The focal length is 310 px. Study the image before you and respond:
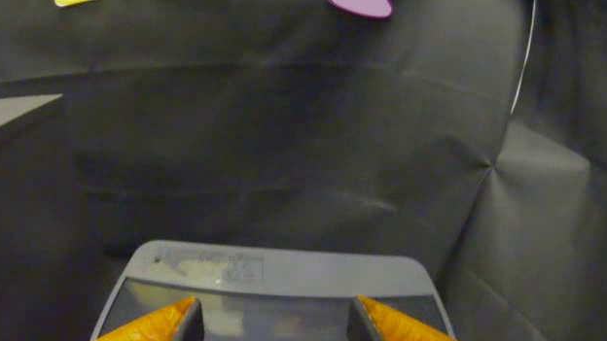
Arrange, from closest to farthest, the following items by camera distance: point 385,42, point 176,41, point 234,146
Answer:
point 176,41 → point 385,42 → point 234,146

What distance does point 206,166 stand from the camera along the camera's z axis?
71.1 centimetres

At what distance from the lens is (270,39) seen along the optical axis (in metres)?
0.554

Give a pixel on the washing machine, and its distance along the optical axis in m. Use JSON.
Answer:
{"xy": [274, 267], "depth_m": 0.336}

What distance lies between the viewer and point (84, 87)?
0.519 meters

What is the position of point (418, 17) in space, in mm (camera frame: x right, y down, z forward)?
(252, -377, 563)

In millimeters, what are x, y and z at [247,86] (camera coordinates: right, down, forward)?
(-111, -195, 608)

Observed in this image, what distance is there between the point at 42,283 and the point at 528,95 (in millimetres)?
849

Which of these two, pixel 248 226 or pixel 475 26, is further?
pixel 248 226

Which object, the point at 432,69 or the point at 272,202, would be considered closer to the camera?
the point at 432,69

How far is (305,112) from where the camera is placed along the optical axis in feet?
2.198

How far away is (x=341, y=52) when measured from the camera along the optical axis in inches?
23.55

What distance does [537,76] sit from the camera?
0.484m

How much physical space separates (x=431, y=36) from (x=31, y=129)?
27.66 inches

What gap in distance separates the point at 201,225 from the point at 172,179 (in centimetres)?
19.4

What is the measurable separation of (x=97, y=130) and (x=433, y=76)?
75.2cm

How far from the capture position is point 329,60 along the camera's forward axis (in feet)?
1.983

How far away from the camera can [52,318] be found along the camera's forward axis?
0.194 meters
